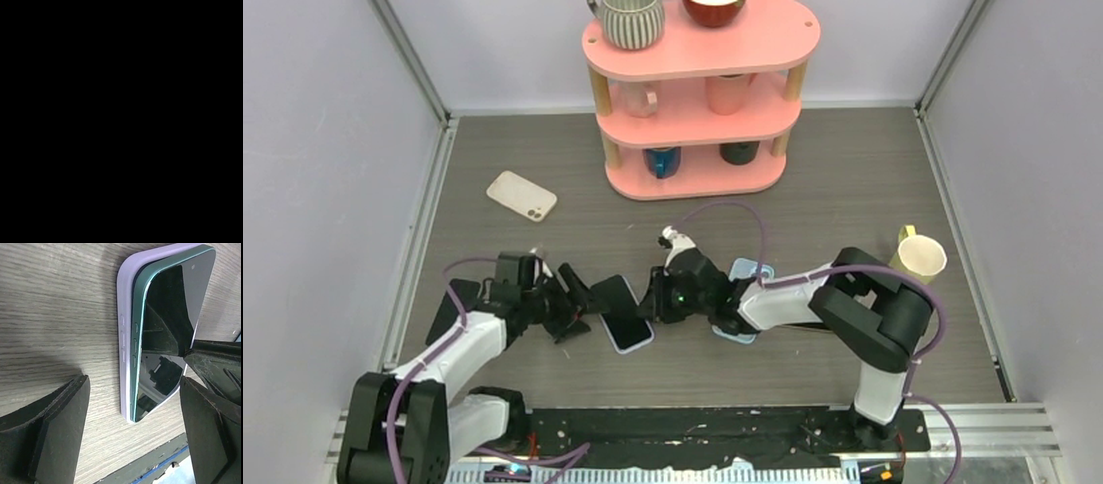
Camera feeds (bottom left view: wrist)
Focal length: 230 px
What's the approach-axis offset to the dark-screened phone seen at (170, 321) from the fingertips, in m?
0.029

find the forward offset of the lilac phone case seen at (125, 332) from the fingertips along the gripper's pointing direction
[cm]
1.5

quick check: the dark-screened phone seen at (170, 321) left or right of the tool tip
right

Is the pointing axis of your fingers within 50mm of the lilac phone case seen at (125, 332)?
yes

